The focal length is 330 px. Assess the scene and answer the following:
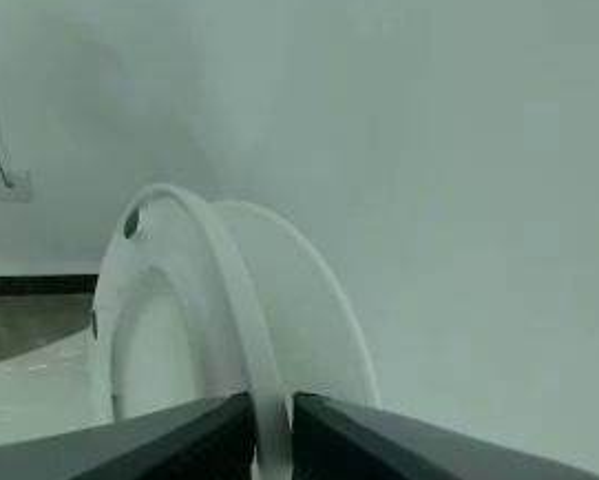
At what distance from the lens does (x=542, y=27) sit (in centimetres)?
29.1

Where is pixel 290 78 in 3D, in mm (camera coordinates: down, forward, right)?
(-375, 723, -18)

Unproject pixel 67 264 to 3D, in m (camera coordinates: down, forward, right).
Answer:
(0.076, 0.827, -0.659)

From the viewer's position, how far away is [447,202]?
42.0 centimetres

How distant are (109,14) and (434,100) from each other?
0.608 metres

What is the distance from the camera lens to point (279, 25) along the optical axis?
676 millimetres

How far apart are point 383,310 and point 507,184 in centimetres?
26.3

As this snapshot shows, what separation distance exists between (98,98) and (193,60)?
0.223 m

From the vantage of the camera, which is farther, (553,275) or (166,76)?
(166,76)

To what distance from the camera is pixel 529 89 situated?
1.041ft

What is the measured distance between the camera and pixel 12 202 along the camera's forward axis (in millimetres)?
638

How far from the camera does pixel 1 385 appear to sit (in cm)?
35.4

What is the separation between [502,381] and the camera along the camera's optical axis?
35.3 cm

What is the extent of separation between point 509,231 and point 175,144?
0.722 metres

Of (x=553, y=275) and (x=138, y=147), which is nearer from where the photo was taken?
(x=553, y=275)

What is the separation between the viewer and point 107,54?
21.79 inches

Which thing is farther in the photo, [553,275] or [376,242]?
[376,242]

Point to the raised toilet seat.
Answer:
[230,317]

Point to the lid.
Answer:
[330, 299]
